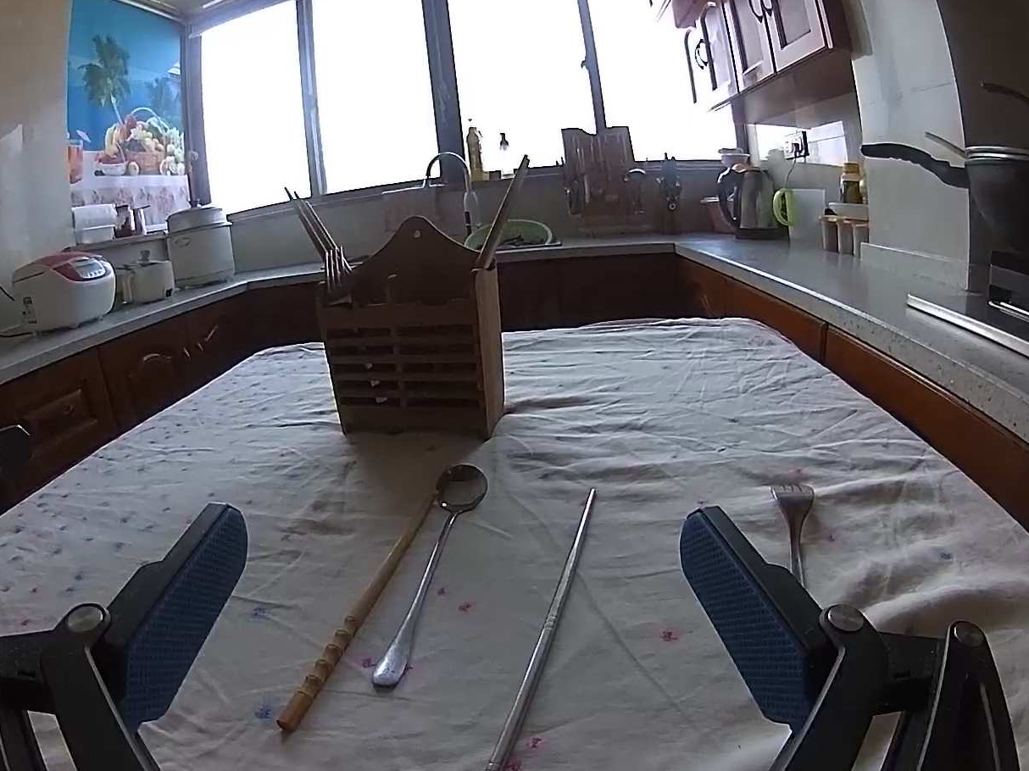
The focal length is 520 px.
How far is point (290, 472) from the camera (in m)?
0.393
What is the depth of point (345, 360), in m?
0.449
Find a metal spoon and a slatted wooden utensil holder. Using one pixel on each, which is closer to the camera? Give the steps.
Metal spoon: pixel (460, 487), depth ~ 33.1 cm
Slatted wooden utensil holder: pixel (414, 342), depth ~ 42.5 cm
Comparison: 33.1 < 42.5
Closer: metal spoon
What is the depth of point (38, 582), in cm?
23.9
